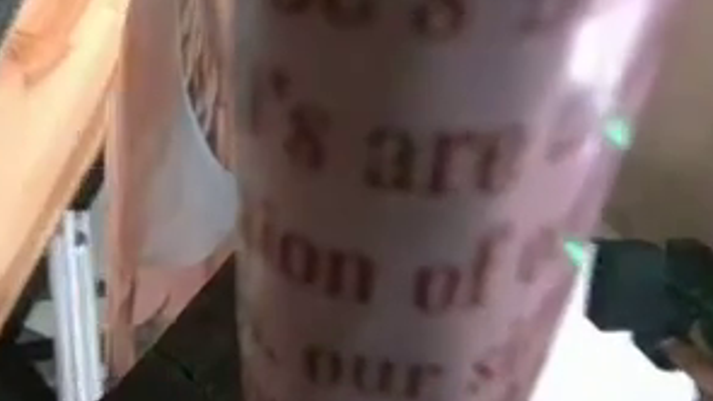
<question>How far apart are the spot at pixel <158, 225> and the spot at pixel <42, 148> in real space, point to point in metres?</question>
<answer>0.319 m</answer>
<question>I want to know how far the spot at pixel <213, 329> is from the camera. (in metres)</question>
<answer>0.079 m</answer>
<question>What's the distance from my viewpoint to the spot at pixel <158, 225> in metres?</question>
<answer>0.120 m</answer>
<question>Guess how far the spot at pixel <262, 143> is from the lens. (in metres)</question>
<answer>0.049 m</answer>
